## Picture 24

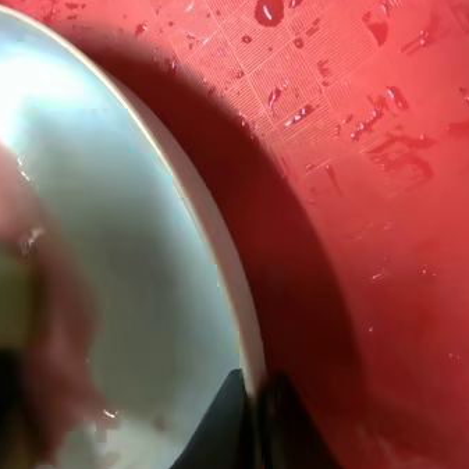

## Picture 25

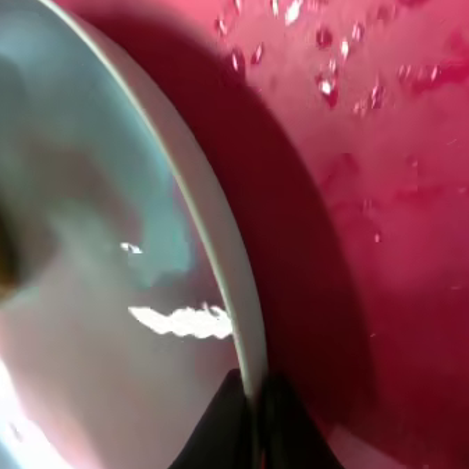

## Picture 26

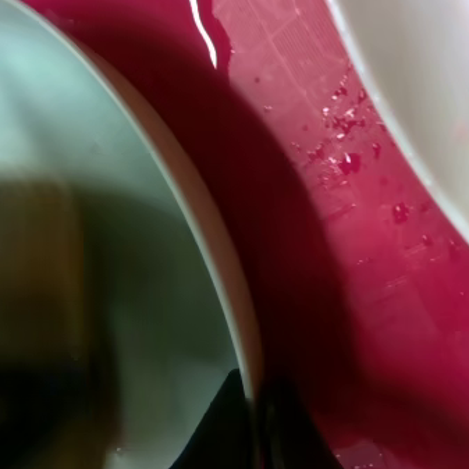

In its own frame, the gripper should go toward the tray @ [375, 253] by 2.2 cm to the right and 3.2 cm up.
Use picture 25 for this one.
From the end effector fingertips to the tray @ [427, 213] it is 5.1 cm.
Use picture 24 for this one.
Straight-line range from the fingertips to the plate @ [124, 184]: 5.8 cm.
